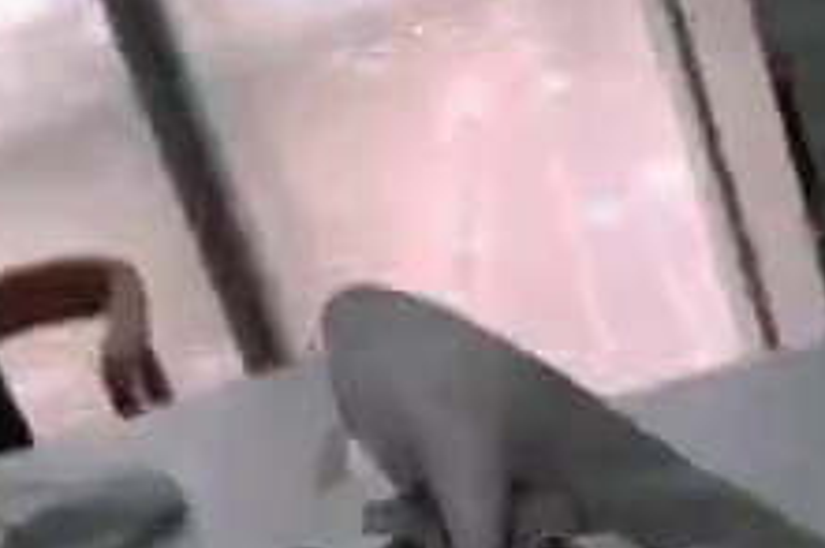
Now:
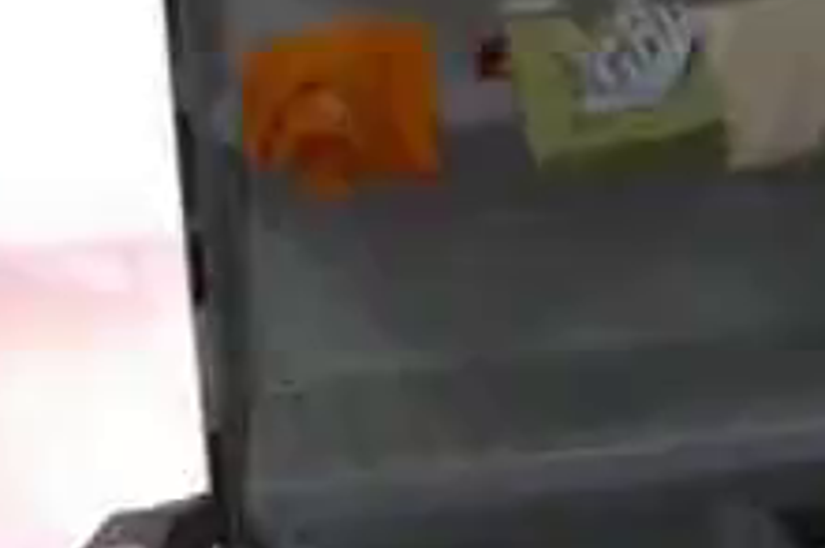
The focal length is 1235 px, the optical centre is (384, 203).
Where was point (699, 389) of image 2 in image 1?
out of view
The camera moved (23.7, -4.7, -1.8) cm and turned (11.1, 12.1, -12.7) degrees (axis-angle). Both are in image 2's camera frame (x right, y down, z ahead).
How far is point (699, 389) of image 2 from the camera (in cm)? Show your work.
Same point in image 1: out of view, so can't triangulate
Depth by eye ≈ 135.0 cm
